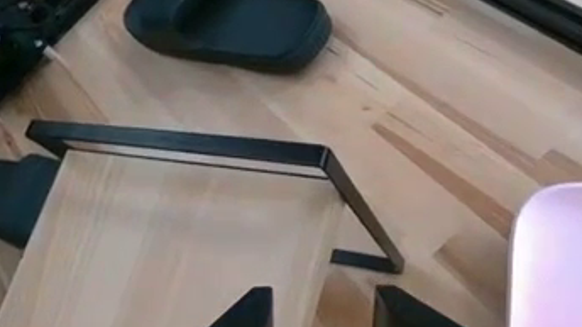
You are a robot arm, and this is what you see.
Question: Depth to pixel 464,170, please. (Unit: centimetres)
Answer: 41.5 cm.

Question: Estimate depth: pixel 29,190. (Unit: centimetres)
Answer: It's about 53.1 cm away.

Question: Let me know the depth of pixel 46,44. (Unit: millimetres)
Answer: It's about 682 mm away.

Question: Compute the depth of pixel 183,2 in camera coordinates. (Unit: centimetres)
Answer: It's roughly 54.6 cm from the lens.

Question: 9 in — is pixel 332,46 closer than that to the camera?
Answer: No

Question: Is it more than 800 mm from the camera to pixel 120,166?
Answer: No

